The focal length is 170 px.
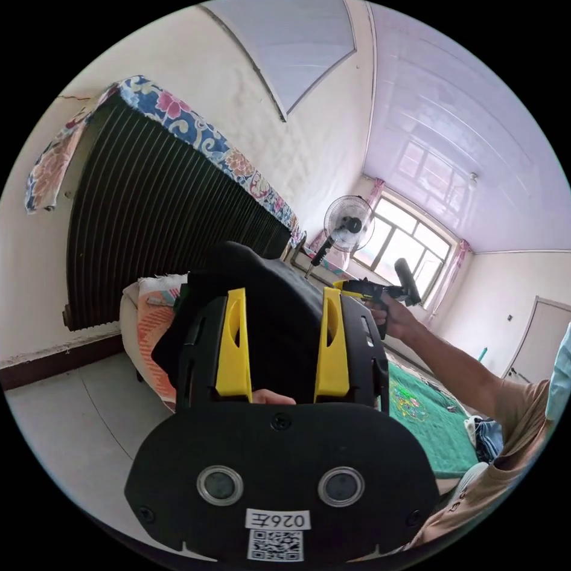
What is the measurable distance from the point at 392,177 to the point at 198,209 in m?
4.39

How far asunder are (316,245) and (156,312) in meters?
2.86

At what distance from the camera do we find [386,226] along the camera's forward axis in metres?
3.74

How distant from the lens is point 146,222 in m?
0.40

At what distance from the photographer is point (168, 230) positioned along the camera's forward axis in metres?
0.49

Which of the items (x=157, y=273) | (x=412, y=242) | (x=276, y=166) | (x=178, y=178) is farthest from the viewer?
(x=412, y=242)

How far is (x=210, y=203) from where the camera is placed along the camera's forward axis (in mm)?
598

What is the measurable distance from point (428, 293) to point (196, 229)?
498.5 centimetres

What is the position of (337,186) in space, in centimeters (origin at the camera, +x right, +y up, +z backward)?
(87.4, 166.8, -252.5)

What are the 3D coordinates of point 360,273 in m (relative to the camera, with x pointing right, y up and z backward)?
(1.815, 0.309, -3.876)

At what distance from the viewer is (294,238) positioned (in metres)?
1.76

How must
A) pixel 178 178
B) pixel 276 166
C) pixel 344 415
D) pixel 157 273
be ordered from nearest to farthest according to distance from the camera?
pixel 344 415 → pixel 178 178 → pixel 157 273 → pixel 276 166

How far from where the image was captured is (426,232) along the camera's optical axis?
11.182 ft

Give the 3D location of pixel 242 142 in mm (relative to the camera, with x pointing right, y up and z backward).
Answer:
(-223, 741, -686)

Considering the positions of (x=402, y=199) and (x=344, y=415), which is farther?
(x=402, y=199)

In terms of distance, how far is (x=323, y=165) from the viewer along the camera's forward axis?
164.1cm

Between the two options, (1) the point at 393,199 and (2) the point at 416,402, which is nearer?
(2) the point at 416,402

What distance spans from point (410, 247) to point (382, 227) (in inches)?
34.79

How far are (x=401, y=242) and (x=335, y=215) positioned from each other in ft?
10.91

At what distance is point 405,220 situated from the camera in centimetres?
356.2

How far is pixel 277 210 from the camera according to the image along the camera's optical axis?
3.603 ft

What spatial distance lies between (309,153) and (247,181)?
3.178 ft
